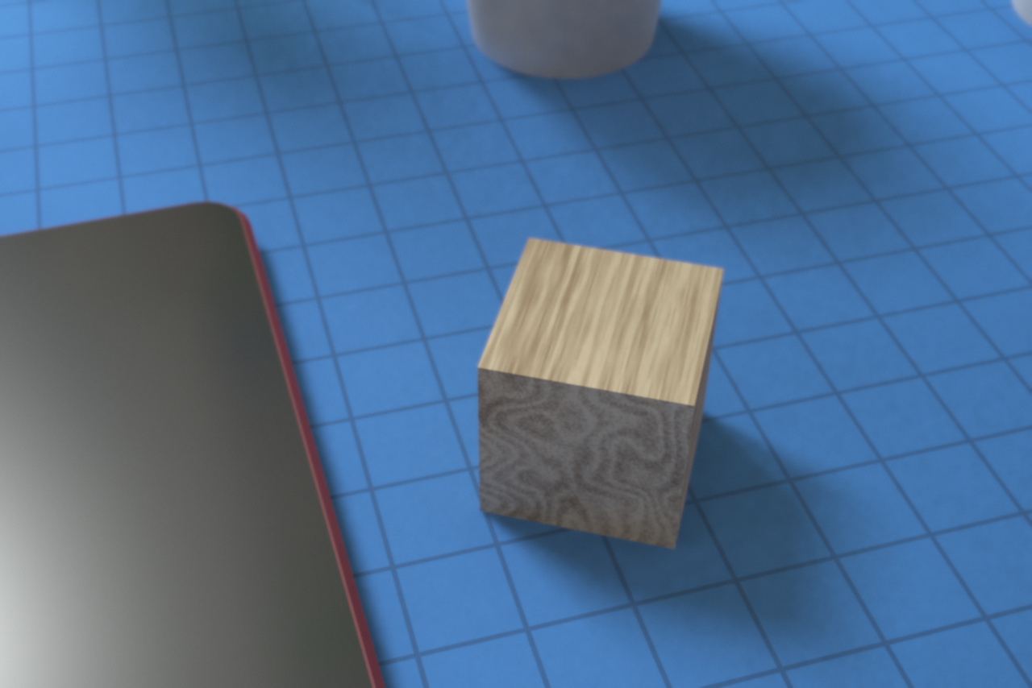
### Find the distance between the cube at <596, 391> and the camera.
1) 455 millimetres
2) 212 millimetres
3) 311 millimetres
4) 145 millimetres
2) 212 millimetres

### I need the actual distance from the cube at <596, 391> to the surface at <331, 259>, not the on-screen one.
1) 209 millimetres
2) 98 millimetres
2) 98 millimetres

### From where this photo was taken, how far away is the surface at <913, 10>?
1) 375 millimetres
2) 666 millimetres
1) 375 millimetres

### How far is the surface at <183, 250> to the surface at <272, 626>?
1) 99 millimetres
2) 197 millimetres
1) 99 millimetres

